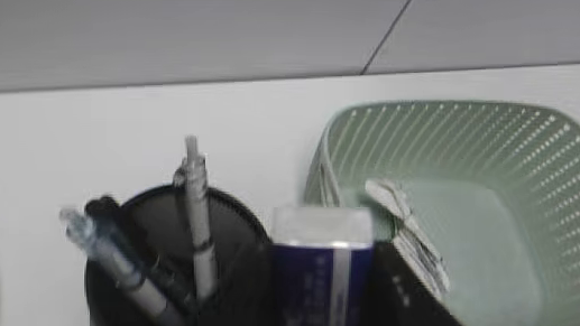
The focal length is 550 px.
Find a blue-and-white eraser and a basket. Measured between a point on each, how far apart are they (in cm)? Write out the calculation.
Blue-and-white eraser: pixel (322, 243), depth ≈ 10.1 cm
Basket: pixel (494, 176), depth ≈ 43.8 cm
Offset across the image ≈ 14.7 cm
Depth offset = 43.8 − 10.1 = 33.7 cm
Straight-line distance = √(offset across the image² + depth offset²) = √(14.7² + 33.7²) = 36.8 cm
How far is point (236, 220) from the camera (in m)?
0.27
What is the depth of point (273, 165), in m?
0.40
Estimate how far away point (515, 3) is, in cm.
46.2
